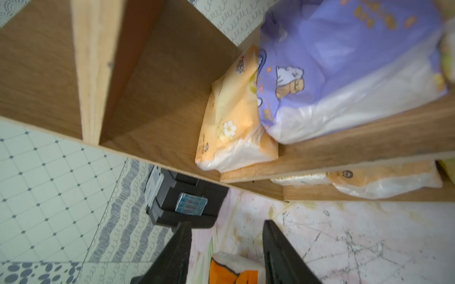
the peach-yellow pack at (236,144) forward offset from the jaw tips along the approach axis ... 6.1 cm
side shift to align with the peach-yellow pack at (236,144) ... right: 0.8 cm
